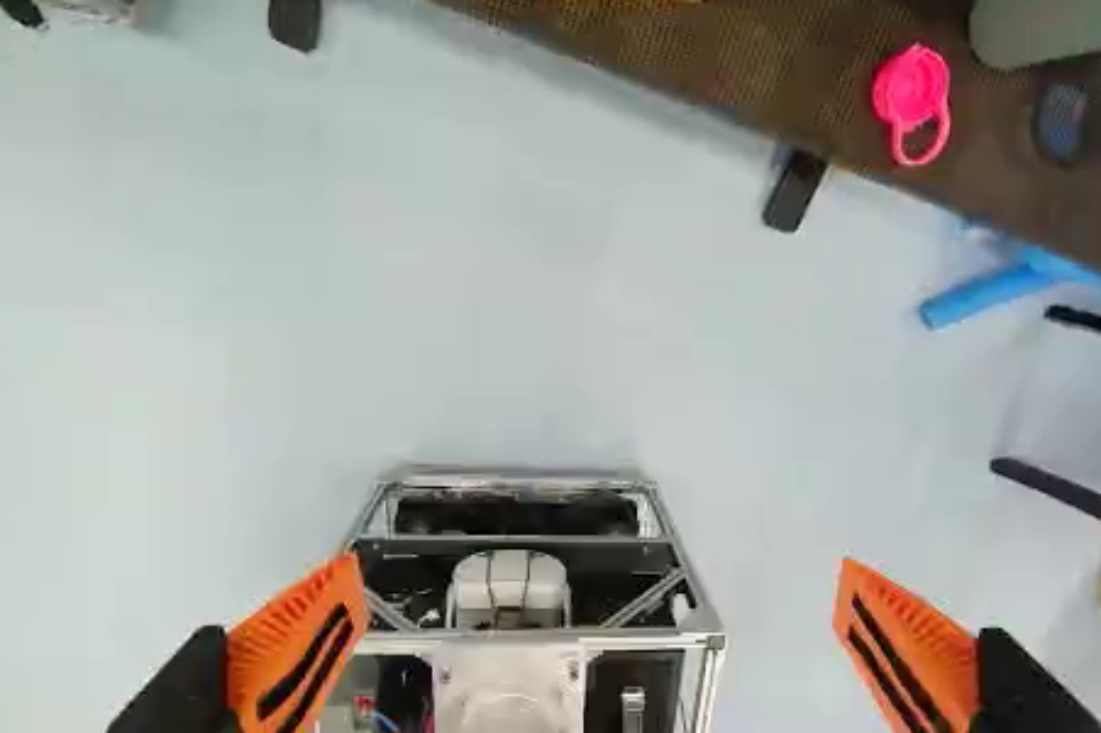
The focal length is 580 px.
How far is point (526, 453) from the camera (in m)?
1.229
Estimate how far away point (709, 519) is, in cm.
132.9
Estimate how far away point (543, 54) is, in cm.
97.6
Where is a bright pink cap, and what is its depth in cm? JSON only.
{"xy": [911, 81], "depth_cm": 44.7}
